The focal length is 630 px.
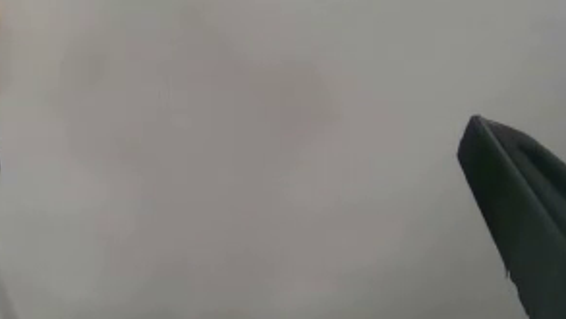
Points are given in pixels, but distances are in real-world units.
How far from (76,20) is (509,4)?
0.600ft

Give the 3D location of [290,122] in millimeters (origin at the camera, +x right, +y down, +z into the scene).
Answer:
(2, -18, 314)

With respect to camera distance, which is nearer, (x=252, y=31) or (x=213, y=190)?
(x=252, y=31)

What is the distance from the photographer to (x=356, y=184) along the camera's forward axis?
0.351 metres

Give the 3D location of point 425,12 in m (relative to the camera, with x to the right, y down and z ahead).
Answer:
(0.059, -0.062, 0.280)

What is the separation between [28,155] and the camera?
31.1cm

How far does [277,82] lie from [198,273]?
6.09 inches

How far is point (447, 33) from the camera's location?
0.948ft

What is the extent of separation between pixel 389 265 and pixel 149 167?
16.8cm

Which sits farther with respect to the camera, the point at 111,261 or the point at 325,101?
the point at 111,261

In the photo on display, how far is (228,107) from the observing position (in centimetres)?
30.3

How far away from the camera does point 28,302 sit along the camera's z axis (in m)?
0.403

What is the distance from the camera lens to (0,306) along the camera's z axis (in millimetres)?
405

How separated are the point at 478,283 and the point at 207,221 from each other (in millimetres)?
185

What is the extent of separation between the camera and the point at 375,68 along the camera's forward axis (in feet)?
0.976

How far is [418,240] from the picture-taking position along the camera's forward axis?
1.277 ft

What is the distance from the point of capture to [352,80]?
301 mm

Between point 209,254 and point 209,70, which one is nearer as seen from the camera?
point 209,70

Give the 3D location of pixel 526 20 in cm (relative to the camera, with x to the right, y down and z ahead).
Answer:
(10.2, -6.0, 28.9)

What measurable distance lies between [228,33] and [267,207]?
0.380ft

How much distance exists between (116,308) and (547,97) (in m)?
0.285
